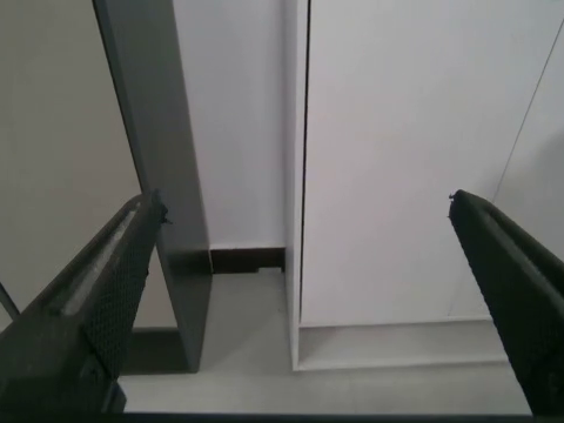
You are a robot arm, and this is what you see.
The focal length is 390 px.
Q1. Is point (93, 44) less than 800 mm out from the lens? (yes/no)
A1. yes

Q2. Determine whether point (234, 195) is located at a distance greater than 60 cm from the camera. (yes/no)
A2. yes

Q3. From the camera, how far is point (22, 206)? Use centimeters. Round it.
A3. about 53 cm

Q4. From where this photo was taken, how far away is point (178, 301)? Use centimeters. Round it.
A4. about 66 cm

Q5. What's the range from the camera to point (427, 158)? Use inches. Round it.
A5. about 21 in

